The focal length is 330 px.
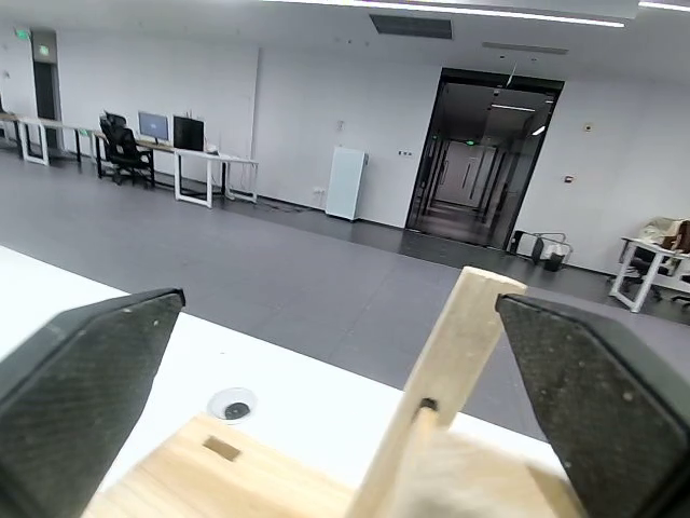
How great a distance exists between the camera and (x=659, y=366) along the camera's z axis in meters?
0.052

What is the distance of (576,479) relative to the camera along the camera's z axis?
0.208ft

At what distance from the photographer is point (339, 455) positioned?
0.330 metres

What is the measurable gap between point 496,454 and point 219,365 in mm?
415

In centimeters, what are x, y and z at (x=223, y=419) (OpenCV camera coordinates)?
(-12.7, 15.0, 34.9)

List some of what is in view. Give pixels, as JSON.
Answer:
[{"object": "dark doorway", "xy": [480, 162]}]

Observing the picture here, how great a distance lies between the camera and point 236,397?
1.252 feet

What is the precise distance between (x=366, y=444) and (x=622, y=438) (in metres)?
0.335

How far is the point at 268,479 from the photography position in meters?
0.255

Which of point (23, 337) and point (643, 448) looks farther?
point (23, 337)

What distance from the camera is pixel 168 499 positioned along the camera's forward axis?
0.224 m

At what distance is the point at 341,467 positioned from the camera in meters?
0.315

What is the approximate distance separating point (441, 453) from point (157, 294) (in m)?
0.080

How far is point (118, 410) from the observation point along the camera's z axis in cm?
6.7

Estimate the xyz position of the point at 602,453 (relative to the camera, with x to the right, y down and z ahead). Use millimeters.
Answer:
(45, 31, 57)

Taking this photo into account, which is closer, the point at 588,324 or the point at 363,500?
the point at 588,324

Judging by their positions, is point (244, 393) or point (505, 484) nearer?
point (505, 484)
